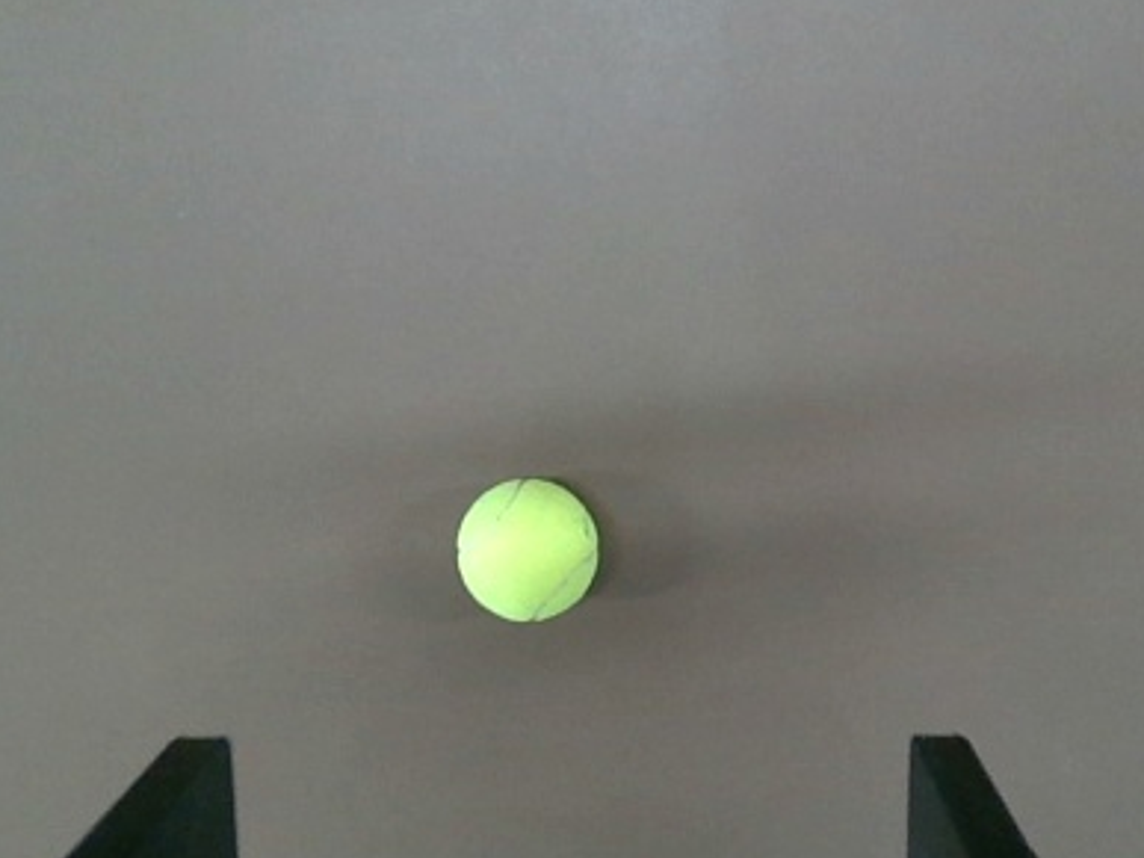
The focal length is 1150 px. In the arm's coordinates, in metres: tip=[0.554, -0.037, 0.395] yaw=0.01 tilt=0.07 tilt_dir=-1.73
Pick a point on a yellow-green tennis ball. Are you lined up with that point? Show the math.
Yellow-green tennis ball: at (530, 536)
Going straight down, the gripper lands at: (636, 329)
Offset right in the image ~ -0.048 m
Offset up in the image ~ -0.086 m
Image right, in the arm's axes = (cos(yaw), sin(yaw)) = (cos(0.01), sin(0.01)) = (1.000, 0.010)
Image up, in the arm's axes = (-sin(yaw), cos(yaw)) = (-0.010, 1.000)
Move = offset right * image right + offset up * image up = -0.048 * (1.000, 0.010) + (-0.086) * (-0.010, 1.000) = (-0.047, -0.086) m
Goal = tip + move = (0.554, -0.037) + (-0.047, -0.086) = (0.507, -0.123) m
Distance to move = sqrt((-0.047)**2 + (-0.086)**2) = 0.098 m
Lined up (within 0.02 m)? 0.098 >= 0.02, so no
